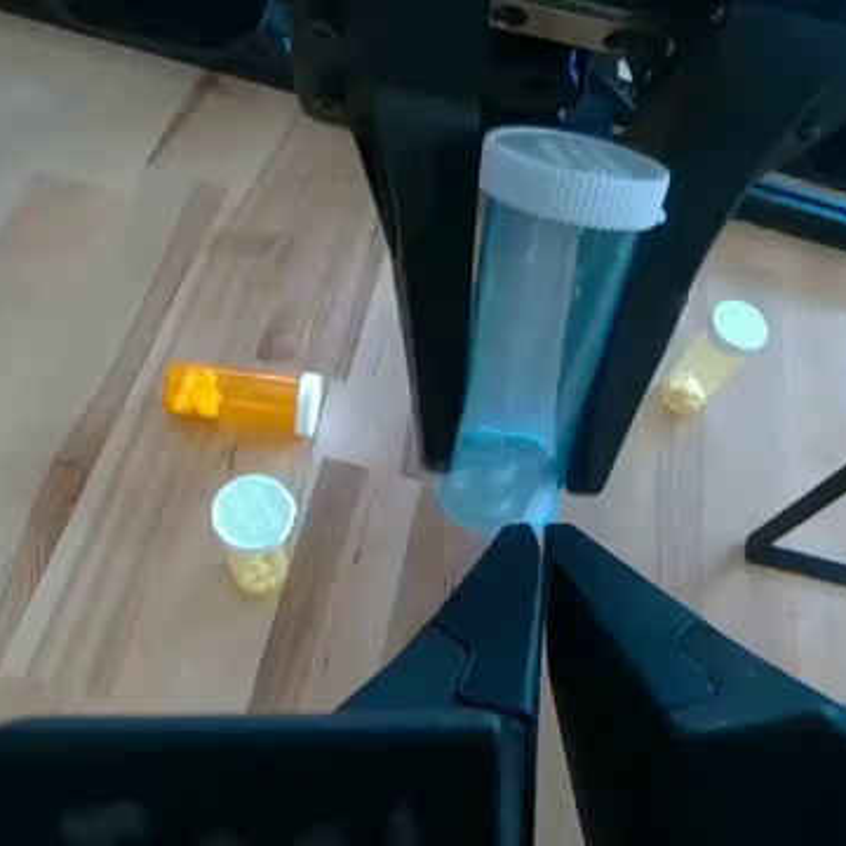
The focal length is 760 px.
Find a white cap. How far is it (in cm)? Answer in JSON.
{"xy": [569, 177], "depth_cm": 9.7}
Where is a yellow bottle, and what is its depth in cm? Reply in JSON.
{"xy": [240, 398], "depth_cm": 32.3}
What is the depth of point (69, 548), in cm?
29.2
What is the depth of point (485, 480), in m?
0.12
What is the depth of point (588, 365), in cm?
11.9
